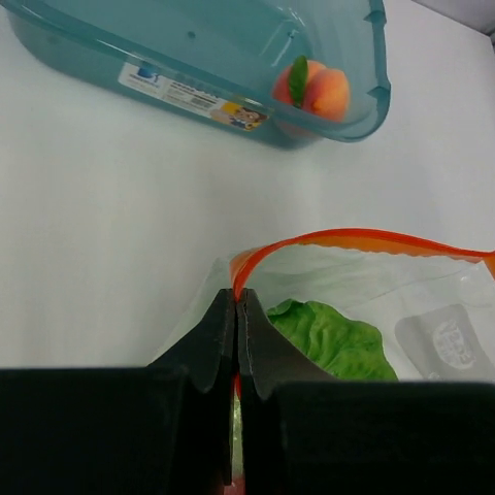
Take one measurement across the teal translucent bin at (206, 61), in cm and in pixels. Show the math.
True span: about 29.6 cm
Opposite edges: (67, 73), (386, 73)
Apparent span = 386 - 67 = 319 px
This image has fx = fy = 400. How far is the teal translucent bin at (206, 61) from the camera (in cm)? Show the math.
Distance = focal length * true span / apparent span = 400 * 29.6 / 319 = 37.1 cm
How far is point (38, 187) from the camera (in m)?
0.300
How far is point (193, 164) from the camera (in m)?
0.365
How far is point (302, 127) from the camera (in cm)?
33.4
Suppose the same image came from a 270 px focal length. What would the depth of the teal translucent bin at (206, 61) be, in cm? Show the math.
Distance = focal length * true span / apparent span = 270 * 29.6 / 319 = 25.1 cm
